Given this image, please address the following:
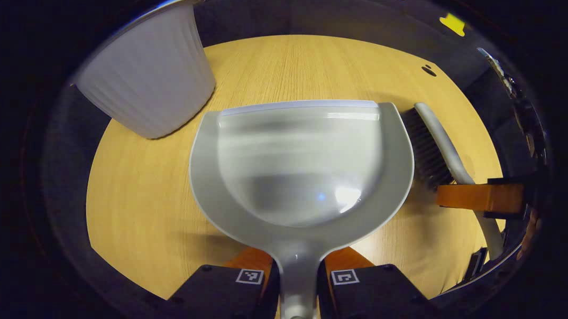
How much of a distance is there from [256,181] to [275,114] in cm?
7.1

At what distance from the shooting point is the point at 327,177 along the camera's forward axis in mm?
143

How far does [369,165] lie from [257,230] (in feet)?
0.38

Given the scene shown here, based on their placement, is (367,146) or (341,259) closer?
(341,259)

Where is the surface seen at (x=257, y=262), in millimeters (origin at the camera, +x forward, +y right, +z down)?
(87, -18, 72)

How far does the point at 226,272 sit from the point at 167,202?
5.50 inches

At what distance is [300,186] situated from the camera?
144 millimetres

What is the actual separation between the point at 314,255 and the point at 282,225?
0.152ft

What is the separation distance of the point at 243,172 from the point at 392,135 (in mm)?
144

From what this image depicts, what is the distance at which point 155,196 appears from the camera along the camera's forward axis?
0.16 meters

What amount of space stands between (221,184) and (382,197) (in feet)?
0.46

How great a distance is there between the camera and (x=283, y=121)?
15.2cm

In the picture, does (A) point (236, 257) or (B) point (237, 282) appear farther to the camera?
(A) point (236, 257)

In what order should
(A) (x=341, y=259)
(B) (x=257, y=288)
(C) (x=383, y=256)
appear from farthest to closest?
1. (C) (x=383, y=256)
2. (A) (x=341, y=259)
3. (B) (x=257, y=288)

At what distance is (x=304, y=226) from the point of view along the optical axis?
0.13 metres

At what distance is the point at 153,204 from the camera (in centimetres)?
15.9

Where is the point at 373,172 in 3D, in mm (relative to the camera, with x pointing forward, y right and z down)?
(137, 81, 13)

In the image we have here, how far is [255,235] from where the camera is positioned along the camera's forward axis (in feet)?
0.37

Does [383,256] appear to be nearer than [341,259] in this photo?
No

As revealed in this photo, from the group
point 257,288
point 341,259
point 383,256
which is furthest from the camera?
point 383,256

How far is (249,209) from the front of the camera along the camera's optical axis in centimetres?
14.1

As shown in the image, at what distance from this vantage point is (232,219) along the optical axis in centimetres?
12.2

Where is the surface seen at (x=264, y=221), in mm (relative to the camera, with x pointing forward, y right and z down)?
(133, -18, 59)
